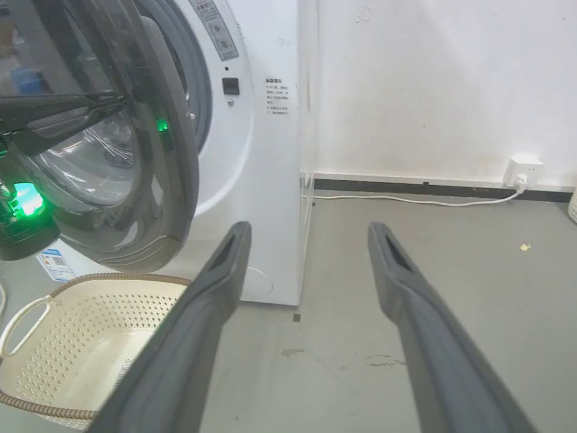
dist the point at (506, 214) to the white washer seen at (267, 180) in cm? Round it. Answer in JSON.
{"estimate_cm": 90}
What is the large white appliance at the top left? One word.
Washer
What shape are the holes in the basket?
Small and round
Quick one: the point at (312, 399) or the point at (177, 344), which is farther out from the camera? Answer in JSON.
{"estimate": "point at (312, 399)"}
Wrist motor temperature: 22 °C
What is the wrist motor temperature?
The wrist motor temperature is 22 °C.
What margin of depth does the point at (560, 297) have over the white washer seen at (267, 180) in cm? Round it. Answer in JSON.
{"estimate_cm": 20}
camera to the point at (285, 254) distance pls
Use cm. Round it. Answer in JSON.
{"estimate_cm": 56}
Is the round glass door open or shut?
The round glass door is open.
